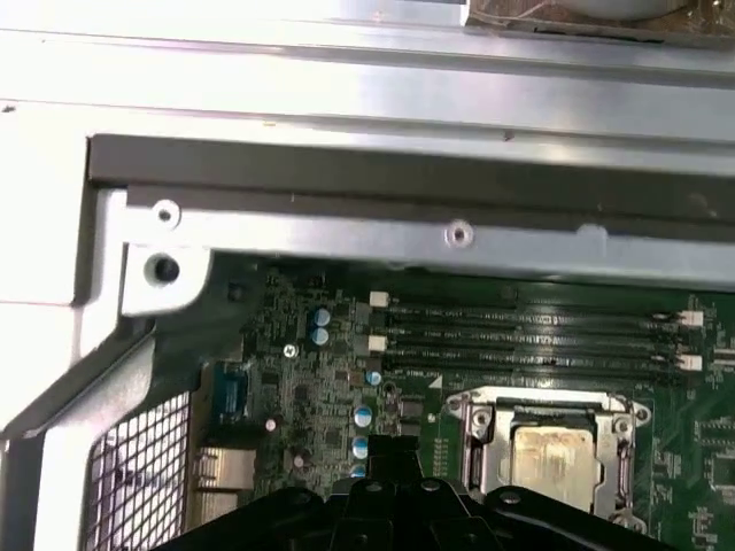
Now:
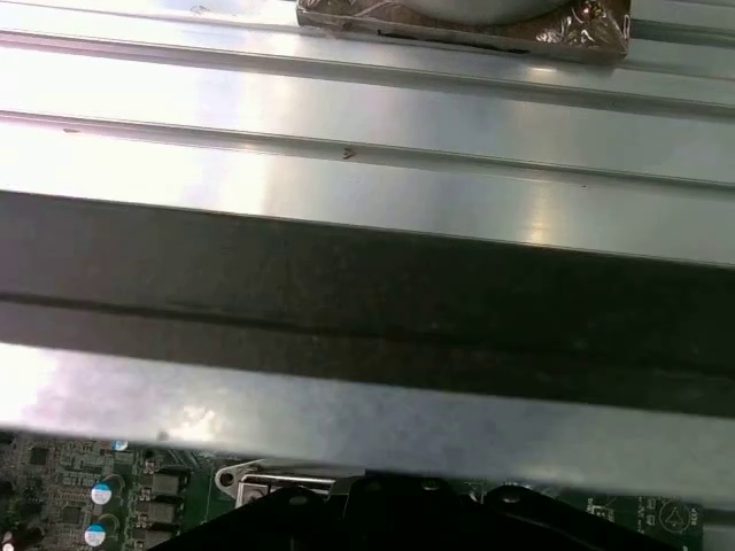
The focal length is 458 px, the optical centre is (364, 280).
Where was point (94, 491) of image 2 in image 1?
[357, 416]
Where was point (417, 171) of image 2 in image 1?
[571, 149]
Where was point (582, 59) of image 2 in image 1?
[708, 46]
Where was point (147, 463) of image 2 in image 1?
[389, 395]
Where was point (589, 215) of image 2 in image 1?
hidden
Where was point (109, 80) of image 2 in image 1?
[306, 80]
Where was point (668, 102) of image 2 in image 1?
out of view
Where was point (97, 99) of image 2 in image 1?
[296, 96]
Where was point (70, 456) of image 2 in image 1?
[326, 392]
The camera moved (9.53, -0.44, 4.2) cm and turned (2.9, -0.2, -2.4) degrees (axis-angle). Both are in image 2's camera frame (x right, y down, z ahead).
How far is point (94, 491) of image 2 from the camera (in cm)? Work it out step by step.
Match in image 1: (357, 416)
Lens distortion: small
With the camera's turn undone = (357, 416) rotated by (-2.9, 0.2, 2.4) degrees = (352, 441)
Disparity in x = 352 - 94 = 258 px
Pixels from centre = 352 - 364 = -12 px
Depth = (focal length * move right - pixels from centre * move ahead) / disparity = (458 * 9.53 - (-12) * 4.2) / 258 = (4364.74 - (-50.4)) / 258 = 4415.14 / 258 = 17.1 cm
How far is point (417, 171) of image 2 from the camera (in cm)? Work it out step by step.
Match in image 1: (571, 149)
Lens distortion: small
With the camera's turn undone = (571, 149) rotated by (-2.9, 0.2, 2.4) degrees = (575, 182)
Disparity in x = 575 - 417 = 158 px
Pixels from centre = 575 - 364 = 211 px
Depth = (focal length * move right - pixels from centre * move ahead) / disparity = (458 * 9.53 - 211 * 4.2) / 158 = (4364.74 - 886.2) / 158 = 3478.54 / 158 = 22.0 cm
